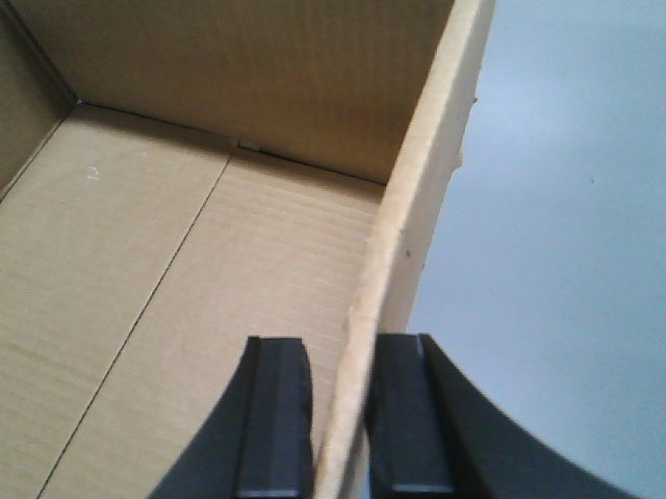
Of the spot at x=386, y=473 and the spot at x=242, y=63, the more distant from the viewpoint is the spot at x=242, y=63.
The spot at x=258, y=400 appears at a camera distance of 8.8 cm.
Of the spot at x=497, y=415 and the spot at x=102, y=119, nearest the camera position is the spot at x=497, y=415.
Of the spot at x=356, y=116 and the spot at x=372, y=274, nearest the camera position is the spot at x=372, y=274.
The spot at x=386, y=473 and the spot at x=356, y=116 are 23.5 cm apart.
distance from the spot at x=497, y=415 to the spot at x=102, y=119 is roughly 37.6 cm
The distance from the spot at x=372, y=274 to the spot at x=242, y=63 is 21.5 cm.
